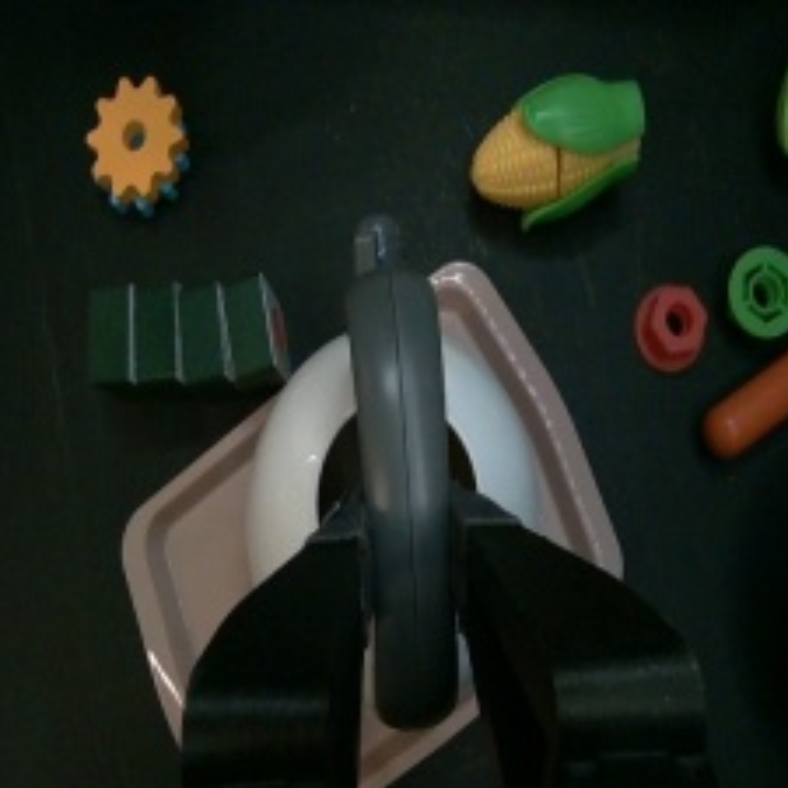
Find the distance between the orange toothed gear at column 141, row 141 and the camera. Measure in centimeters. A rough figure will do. 31 cm
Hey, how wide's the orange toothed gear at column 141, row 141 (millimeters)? 58 mm
